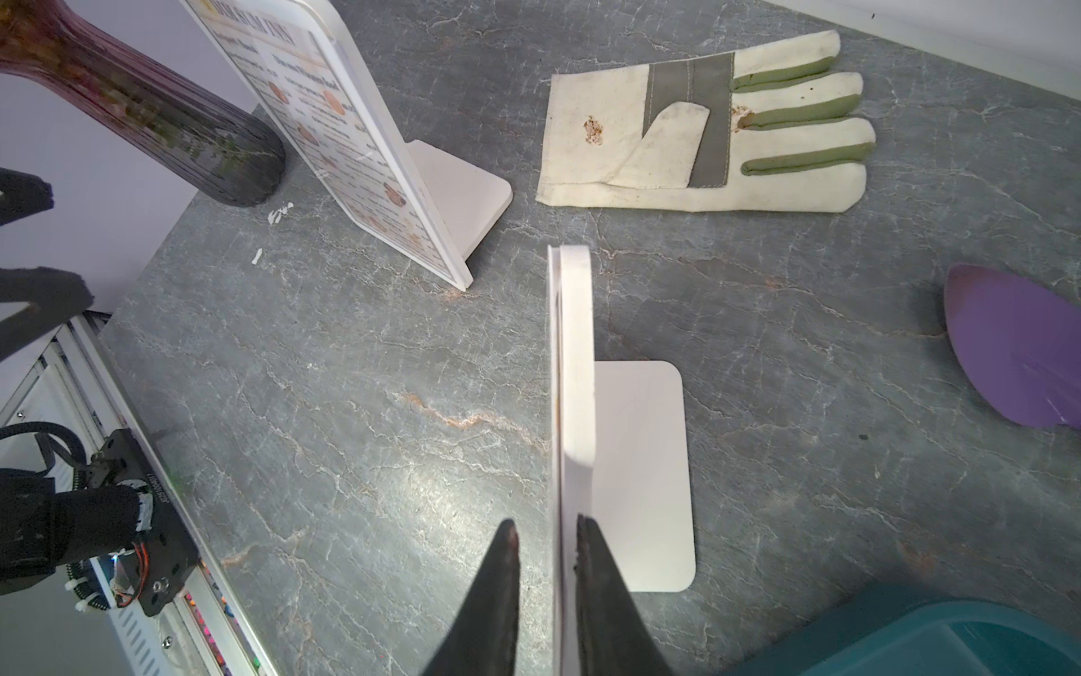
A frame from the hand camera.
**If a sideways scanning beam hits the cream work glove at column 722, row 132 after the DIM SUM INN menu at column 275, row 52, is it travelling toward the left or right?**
Right

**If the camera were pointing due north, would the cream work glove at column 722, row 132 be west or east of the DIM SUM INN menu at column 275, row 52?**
East

